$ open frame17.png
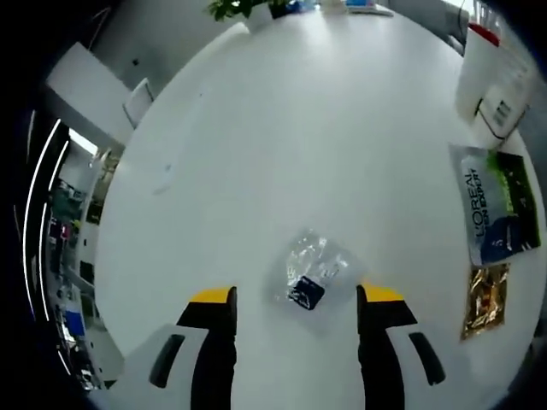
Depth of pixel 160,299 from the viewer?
Approximately 0.176 metres.
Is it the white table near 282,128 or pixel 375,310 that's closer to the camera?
Pixel 375,310.
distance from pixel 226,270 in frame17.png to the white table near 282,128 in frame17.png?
Approximately 0.162 metres.
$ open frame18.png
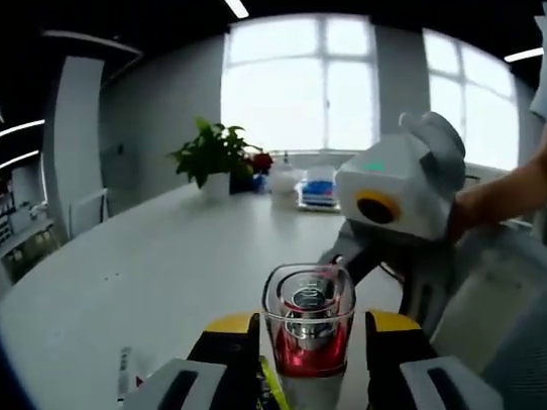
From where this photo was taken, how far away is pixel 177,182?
Approximately 2.344 metres.
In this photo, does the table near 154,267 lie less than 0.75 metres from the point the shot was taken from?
Yes.
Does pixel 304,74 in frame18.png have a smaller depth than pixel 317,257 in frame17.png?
No.
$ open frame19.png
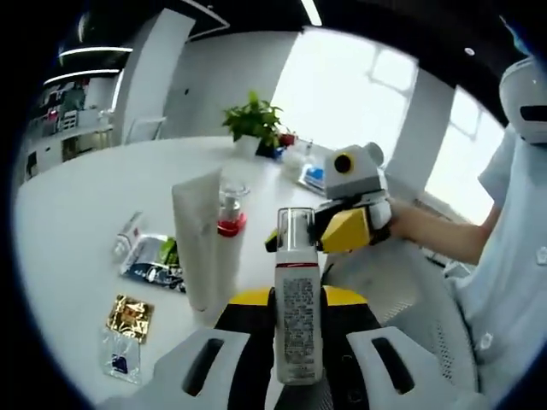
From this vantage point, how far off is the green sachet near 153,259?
Approximately 0.226 metres.
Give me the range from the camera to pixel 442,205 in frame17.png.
Approximately 0.113 metres.
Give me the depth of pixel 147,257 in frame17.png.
Approximately 0.207 metres.
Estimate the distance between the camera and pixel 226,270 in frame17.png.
Approximately 0.158 metres.
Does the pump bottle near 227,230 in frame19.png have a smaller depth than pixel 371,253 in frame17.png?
No.
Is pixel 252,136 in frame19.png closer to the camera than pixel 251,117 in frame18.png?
Yes.
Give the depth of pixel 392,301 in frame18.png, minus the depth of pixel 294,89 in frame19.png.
-1.768 metres.
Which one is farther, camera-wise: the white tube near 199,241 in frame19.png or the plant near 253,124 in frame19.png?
The plant.
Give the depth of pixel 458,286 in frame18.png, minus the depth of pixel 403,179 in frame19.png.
-1.852 metres.
